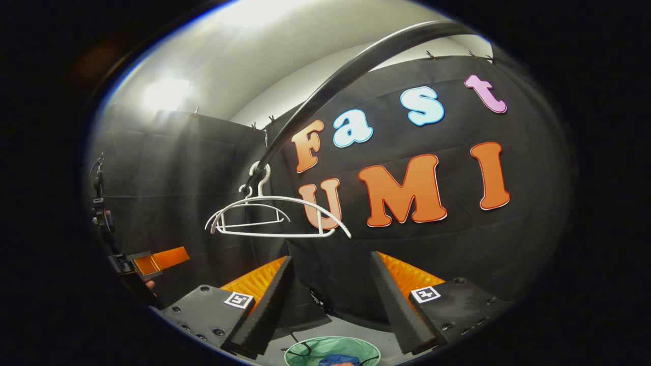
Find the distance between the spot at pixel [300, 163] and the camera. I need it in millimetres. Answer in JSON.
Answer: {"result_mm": 1051}
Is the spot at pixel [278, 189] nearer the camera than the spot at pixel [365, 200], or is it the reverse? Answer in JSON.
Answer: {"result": "spot at pixel [365, 200]"}
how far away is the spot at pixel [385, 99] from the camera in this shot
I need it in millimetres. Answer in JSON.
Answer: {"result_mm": 710}
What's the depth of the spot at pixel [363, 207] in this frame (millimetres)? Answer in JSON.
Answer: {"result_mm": 761}
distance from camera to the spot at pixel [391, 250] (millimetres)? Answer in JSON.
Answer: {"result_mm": 661}
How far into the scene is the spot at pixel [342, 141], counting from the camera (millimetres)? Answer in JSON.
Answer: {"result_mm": 865}
